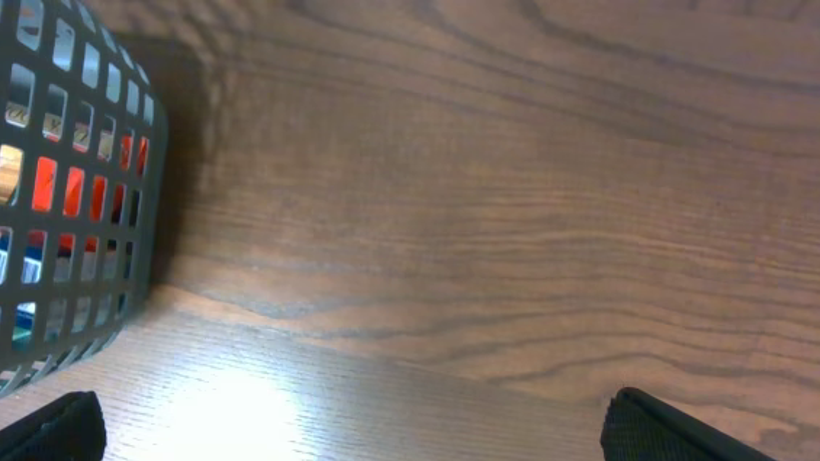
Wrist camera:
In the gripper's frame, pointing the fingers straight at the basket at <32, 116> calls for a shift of 14.9 cm to the left and 4.2 cm up.
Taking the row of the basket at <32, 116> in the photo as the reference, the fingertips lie below it.
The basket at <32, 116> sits 21.5 cm from the gripper's fingertips.
